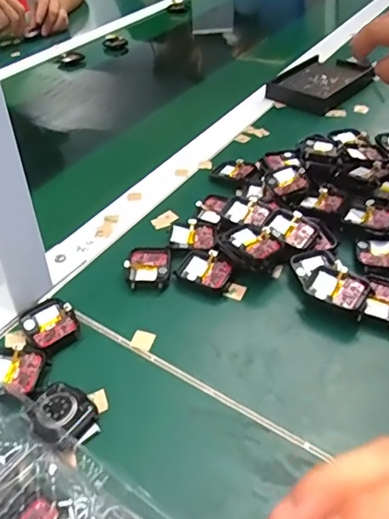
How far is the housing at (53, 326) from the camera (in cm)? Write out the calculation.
Edge pixels: (27, 341), (75, 312)
Real size: about 4.2 cm
Size in the image = sqrt((75 - 27)^2 + (341 - 312)^2) = 56 px
Focal length: about 500 px
Depth = focal length * real size / size in the image = 500 * 4.2 / 56 = 37.5 cm
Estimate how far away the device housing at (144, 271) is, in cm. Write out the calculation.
Edge pixels: (123, 267), (170, 267)
Real size: about 4.0 cm
Size in the image = 170 - 123 = 47 px
Depth = focal length * real size / size in the image = 500 * 4.0 / 47 = 42.6 cm
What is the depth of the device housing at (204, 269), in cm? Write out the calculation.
Edge pixels: (175, 271), (232, 271)
Real size: about 4.8 cm
Size in the image = 232 - 175 = 57 px
Depth = focal length * real size / size in the image = 500 * 4.8 / 57 = 42.1 cm
